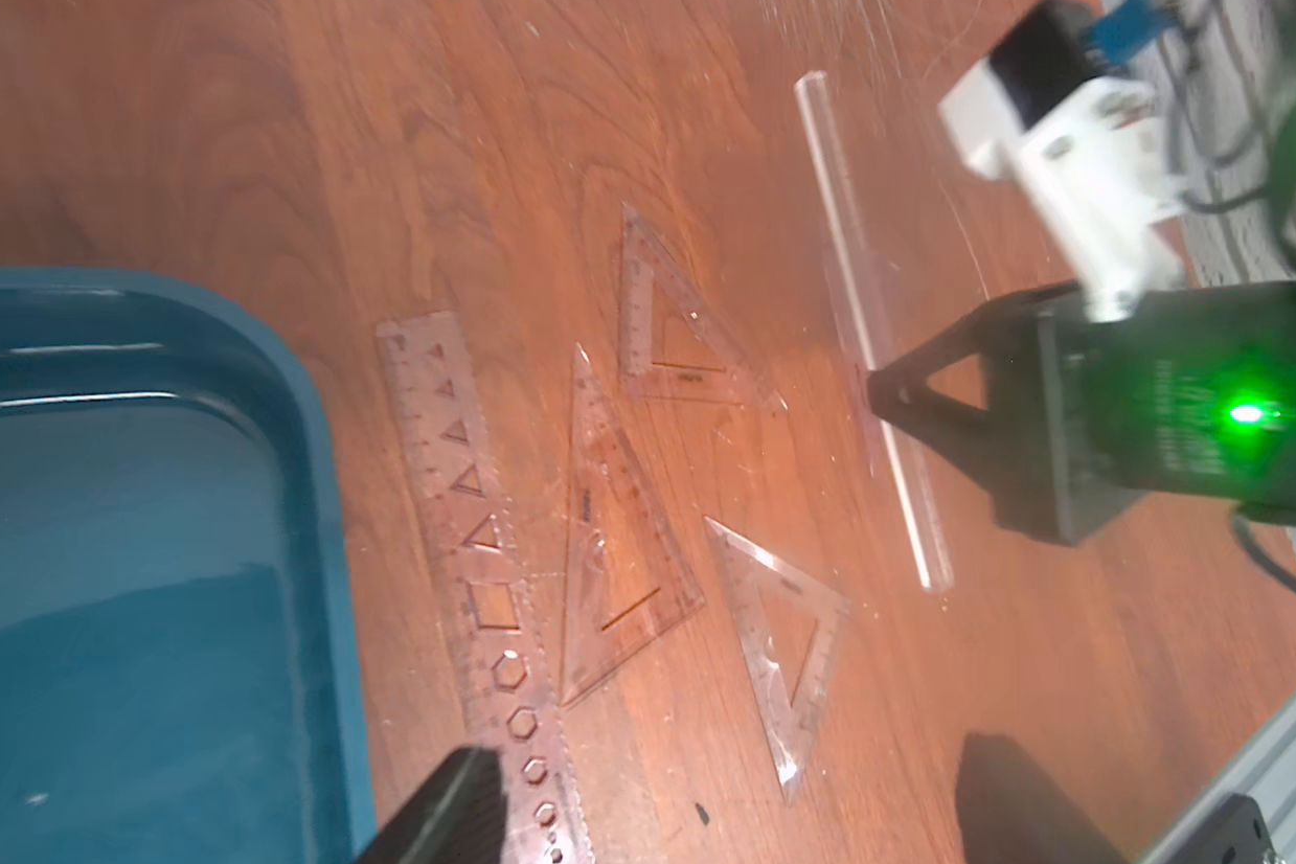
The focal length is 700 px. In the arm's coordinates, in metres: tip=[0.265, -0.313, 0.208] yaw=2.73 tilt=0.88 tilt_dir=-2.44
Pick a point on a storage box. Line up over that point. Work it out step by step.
Storage box: at (315, 480)
Spot straight below the gripper: (492, 644)
Gap right in the image ≈ -0.062 m
Gap up in the image ≈ 0.047 m
Image right, in the arm's axes = (cos(yaw), sin(yaw)) = (cos(2.73), sin(2.73)) = (-0.916, 0.400)
Image up, in the arm's axes = (-sin(yaw), cos(yaw)) = (-0.400, -0.916)
Move = gap right × image right + gap up × image up = -0.062 × (-0.916, 0.400) + 0.047 × (-0.400, -0.916) = (0.038, -0.068) m
New position = tip + move = (0.265, -0.313) + (0.038, -0.068) = (0.303, -0.381) m
Length of the move = √(0.038² + (-0.068)²) = 0.078 m
Lined up to begin with (within 0.02 m)? 0.078 ≥ 0.02, so no
